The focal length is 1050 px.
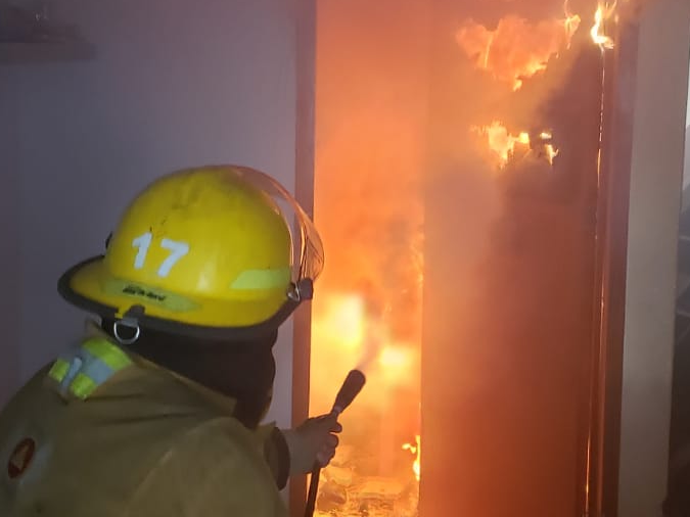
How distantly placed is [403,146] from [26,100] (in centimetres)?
156

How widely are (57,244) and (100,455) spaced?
1652mm

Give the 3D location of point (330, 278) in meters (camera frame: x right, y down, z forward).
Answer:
(-0.05, 0.07, 3.94)

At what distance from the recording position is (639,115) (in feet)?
9.22

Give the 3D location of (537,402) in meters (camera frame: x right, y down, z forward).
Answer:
(0.59, 0.44, 3.20)

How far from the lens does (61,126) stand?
9.39 ft

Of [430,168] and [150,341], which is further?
[430,168]

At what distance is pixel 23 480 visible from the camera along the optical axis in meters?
1.41

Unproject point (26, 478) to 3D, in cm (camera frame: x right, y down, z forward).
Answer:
(-42, 29, 140)

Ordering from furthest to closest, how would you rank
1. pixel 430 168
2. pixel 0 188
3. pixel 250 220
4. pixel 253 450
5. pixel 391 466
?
1. pixel 391 466
2. pixel 430 168
3. pixel 0 188
4. pixel 250 220
5. pixel 253 450

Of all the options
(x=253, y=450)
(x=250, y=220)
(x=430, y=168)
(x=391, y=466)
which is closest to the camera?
(x=253, y=450)

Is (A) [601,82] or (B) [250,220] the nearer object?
(B) [250,220]

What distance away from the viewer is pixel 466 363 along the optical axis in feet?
11.4

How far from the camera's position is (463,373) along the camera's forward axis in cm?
351

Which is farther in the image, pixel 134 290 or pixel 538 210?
pixel 538 210

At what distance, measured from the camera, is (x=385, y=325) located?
404cm

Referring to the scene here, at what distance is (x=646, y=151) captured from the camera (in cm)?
284

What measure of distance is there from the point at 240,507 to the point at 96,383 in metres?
0.28

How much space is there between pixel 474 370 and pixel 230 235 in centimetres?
199

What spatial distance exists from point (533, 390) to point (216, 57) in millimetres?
1374

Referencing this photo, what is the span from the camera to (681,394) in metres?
3.54

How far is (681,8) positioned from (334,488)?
7.18 ft

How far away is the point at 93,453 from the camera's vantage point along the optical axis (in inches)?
53.7
